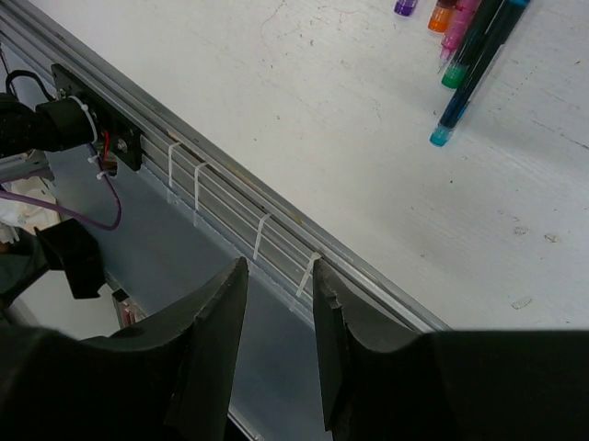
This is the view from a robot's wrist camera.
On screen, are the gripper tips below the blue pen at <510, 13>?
Yep.
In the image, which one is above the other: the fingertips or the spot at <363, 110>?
The spot at <363, 110>.
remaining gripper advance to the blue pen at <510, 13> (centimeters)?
9.6 cm forward.
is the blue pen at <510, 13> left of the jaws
Nope
